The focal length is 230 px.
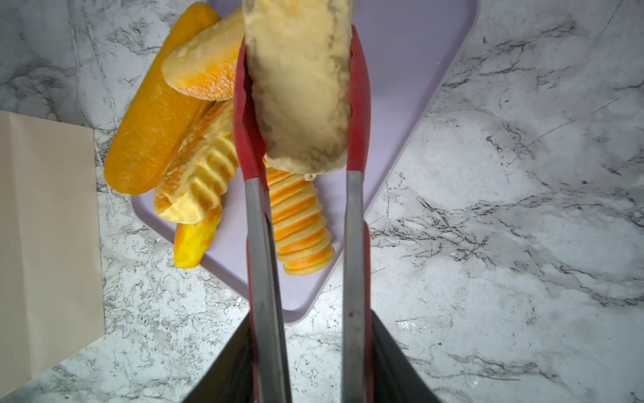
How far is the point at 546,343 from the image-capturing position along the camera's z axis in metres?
0.224

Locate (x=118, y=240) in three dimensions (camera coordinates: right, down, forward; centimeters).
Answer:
(-27.0, 6.1, 31.4)

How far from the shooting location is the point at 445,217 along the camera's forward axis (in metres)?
0.235

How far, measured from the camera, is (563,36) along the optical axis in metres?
0.207

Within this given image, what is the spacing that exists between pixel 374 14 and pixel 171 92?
0.220 metres

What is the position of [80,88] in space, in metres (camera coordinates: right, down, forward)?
(-0.323, -0.137, 0.313)

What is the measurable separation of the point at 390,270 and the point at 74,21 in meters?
0.514

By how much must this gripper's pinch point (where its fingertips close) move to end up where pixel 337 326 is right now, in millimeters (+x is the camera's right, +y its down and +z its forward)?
(31, 94, 168)

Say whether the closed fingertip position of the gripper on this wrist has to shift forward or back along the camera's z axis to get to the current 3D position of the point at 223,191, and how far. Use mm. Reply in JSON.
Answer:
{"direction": "forward", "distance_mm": 104}

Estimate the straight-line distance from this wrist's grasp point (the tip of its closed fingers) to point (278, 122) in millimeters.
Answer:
83

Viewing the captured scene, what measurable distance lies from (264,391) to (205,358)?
0.985 feet

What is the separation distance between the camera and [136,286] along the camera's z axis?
31.3cm

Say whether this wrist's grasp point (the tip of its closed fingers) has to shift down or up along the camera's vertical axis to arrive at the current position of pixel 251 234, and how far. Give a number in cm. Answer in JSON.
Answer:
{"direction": "up", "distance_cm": 3.7}

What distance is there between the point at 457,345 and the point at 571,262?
0.132 meters

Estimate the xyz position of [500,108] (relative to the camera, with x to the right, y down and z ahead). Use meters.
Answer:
(0.184, -0.078, 0.220)

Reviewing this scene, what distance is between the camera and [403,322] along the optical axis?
0.815 ft

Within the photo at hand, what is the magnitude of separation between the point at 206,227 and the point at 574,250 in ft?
1.190

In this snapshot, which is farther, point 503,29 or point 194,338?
point 194,338

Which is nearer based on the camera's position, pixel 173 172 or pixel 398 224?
pixel 173 172

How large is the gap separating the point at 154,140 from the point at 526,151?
373 millimetres

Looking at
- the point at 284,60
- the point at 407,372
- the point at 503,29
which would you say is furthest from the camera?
the point at 503,29

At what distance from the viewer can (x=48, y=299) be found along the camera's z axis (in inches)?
10.45

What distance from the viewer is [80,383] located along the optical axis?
34.2 centimetres

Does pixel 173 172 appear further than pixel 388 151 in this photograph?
No

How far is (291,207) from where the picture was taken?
221 mm

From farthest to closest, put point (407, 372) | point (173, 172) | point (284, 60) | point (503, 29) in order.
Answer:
1. point (503, 29)
2. point (173, 172)
3. point (284, 60)
4. point (407, 372)

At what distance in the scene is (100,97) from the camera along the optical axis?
30.7 centimetres
